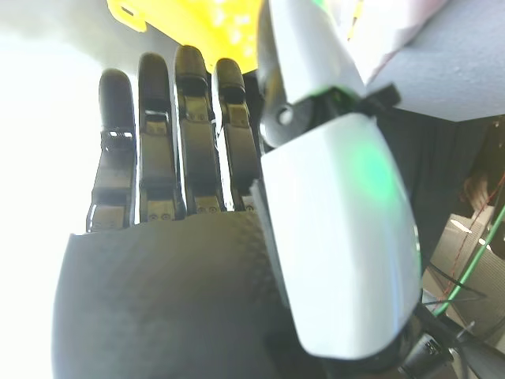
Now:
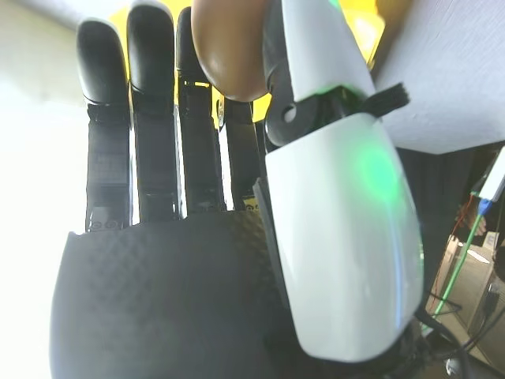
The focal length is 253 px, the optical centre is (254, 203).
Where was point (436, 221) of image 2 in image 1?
[441, 195]
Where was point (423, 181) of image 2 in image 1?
[432, 152]
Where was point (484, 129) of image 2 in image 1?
out of view
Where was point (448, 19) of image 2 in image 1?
out of view
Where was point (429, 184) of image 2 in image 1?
[438, 155]
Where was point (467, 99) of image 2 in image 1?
out of view
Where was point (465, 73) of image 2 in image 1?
out of view
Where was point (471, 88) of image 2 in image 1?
out of view
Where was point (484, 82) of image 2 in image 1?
out of view
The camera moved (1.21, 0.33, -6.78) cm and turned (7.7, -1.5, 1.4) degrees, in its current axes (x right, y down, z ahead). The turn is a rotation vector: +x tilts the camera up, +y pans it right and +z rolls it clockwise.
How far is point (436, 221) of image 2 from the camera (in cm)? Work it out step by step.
Same point in image 1: (441, 195)
Lens distortion: too large to triangulate
Depth by eye ≈ 100.4 cm
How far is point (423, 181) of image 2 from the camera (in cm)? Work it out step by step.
Same point in image 1: (432, 152)
Lens distortion: too large to triangulate
Depth by eye ≈ 100.5 cm
